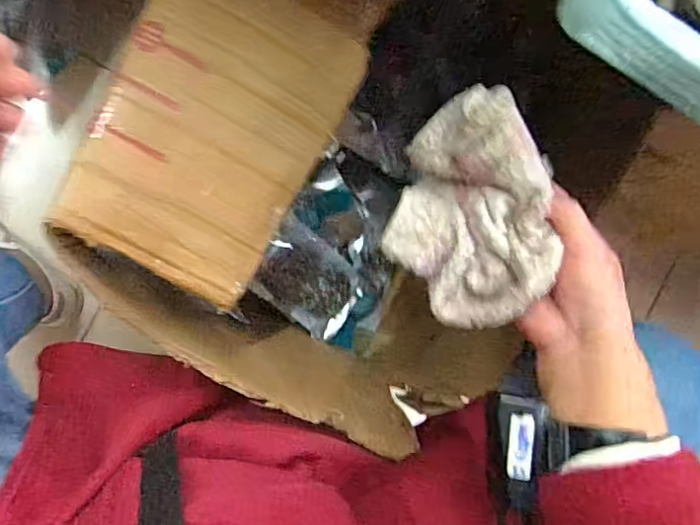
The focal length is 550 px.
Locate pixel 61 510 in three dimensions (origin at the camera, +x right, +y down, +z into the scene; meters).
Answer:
(-0.191, 0.165, 0.333)

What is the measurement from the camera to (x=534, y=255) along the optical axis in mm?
395

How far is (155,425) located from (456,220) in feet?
0.958

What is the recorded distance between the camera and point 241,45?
48.1 centimetres

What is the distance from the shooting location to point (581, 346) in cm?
38.6

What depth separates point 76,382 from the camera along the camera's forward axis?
0.419 m

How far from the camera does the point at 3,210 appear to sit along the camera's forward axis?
729 mm

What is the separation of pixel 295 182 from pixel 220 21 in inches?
6.15

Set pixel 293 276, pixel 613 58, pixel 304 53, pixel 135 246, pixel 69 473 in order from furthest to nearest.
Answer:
pixel 293 276, pixel 304 53, pixel 135 246, pixel 613 58, pixel 69 473

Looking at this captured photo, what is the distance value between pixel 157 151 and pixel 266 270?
0.272 metres

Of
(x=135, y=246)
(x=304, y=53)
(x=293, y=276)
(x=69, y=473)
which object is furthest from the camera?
(x=293, y=276)

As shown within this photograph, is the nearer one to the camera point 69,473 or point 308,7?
point 69,473

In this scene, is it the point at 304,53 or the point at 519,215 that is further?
the point at 304,53

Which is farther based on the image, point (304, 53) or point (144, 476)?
point (304, 53)

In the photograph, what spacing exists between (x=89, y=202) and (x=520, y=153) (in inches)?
12.85

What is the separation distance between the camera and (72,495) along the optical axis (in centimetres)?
34.1

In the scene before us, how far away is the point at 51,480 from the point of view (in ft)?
1.106

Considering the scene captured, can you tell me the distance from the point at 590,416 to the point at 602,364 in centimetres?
3.3

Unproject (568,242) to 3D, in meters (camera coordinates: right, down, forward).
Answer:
(0.138, -0.013, 0.398)

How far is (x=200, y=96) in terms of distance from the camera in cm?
46.5

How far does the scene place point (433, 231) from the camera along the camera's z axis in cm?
41.5

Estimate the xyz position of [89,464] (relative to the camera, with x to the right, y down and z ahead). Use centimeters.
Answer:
(-18.6, 14.4, 36.3)

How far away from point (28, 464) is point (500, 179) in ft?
1.211
